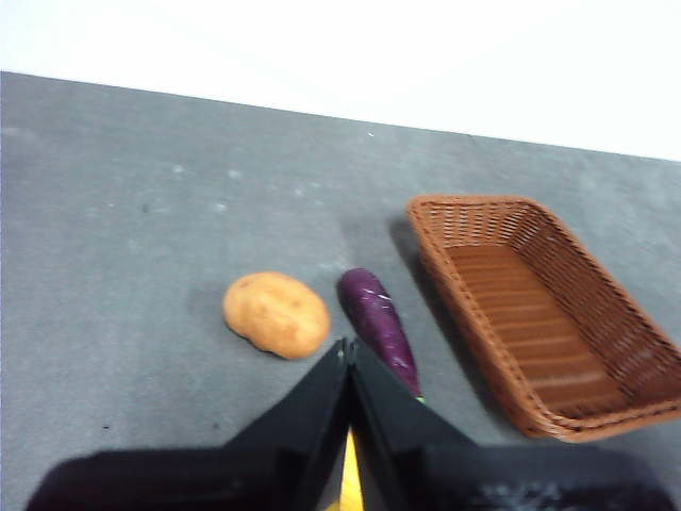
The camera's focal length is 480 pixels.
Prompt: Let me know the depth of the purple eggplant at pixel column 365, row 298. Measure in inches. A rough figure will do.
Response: That's 17 inches.

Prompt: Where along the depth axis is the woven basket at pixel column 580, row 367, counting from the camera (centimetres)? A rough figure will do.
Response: 48 centimetres, roughly.

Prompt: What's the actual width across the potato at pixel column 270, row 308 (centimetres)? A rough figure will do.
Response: It measures about 6 centimetres.

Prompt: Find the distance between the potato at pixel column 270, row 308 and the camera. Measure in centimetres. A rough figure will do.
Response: About 38 centimetres from the camera.

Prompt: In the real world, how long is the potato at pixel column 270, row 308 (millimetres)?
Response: Probably 89 millimetres.

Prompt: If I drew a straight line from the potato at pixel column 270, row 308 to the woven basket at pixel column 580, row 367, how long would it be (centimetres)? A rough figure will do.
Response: That's roughly 31 centimetres.

